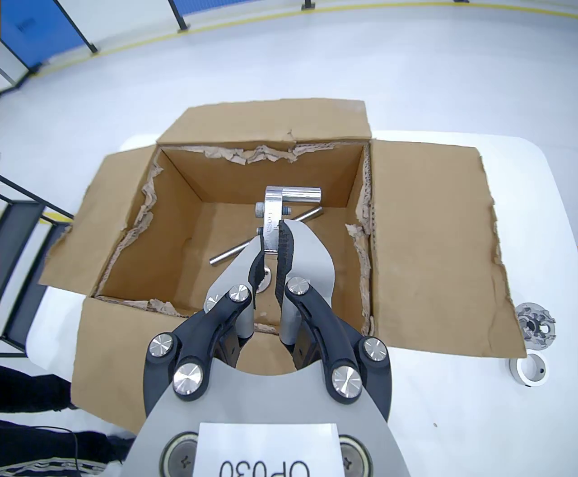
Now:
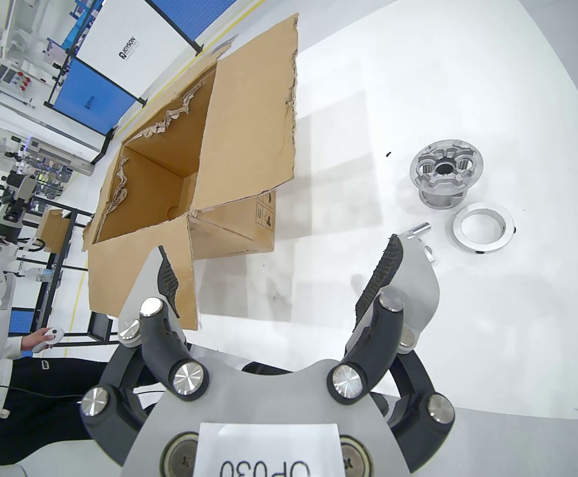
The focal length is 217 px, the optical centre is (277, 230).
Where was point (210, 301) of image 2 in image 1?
hidden
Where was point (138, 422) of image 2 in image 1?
on the gripper
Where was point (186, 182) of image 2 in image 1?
[207, 209]
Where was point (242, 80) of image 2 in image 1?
[423, 191]
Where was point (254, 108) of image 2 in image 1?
[449, 240]
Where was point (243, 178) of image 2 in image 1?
[454, 327]
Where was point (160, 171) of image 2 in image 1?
[186, 191]
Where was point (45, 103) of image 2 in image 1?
out of view
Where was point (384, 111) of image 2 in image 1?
hidden
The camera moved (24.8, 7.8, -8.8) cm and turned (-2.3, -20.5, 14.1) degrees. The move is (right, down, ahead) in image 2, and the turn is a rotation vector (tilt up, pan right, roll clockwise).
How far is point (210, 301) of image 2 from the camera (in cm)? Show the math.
In image 1: hidden, so can't triangulate
Estimated depth: about 40.0 cm
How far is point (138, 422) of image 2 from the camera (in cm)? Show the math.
In image 1: it moves with the camera, so can't triangulate
Estimated depth: about 6.0 cm
